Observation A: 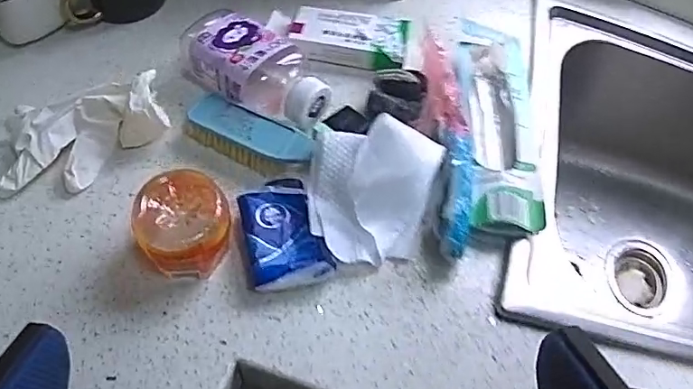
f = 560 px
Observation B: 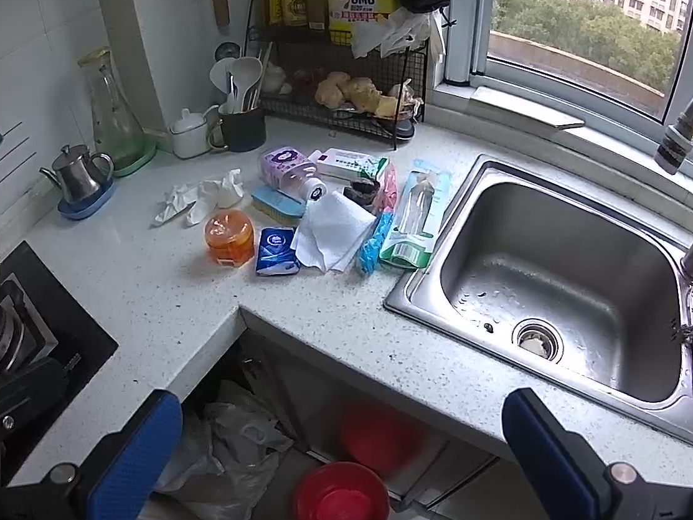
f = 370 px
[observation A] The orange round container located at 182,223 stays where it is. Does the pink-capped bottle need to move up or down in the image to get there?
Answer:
down
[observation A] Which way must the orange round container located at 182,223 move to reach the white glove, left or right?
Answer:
left
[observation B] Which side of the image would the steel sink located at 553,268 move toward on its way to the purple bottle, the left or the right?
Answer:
left
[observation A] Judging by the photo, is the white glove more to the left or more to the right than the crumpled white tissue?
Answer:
left
